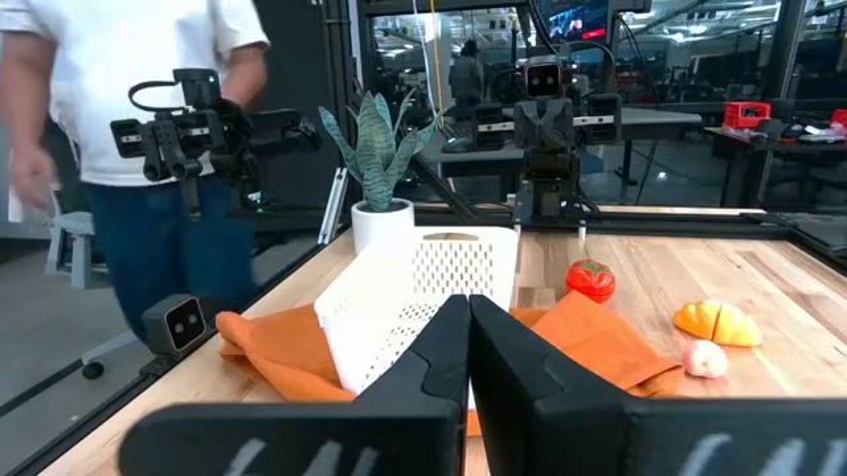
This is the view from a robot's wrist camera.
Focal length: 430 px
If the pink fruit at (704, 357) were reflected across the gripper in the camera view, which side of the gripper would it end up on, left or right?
left
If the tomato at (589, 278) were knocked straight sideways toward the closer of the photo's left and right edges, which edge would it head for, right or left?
right
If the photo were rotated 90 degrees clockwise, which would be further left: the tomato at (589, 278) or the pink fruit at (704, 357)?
the pink fruit
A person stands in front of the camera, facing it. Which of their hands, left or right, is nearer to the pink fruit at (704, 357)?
left
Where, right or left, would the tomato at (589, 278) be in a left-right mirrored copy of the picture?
left
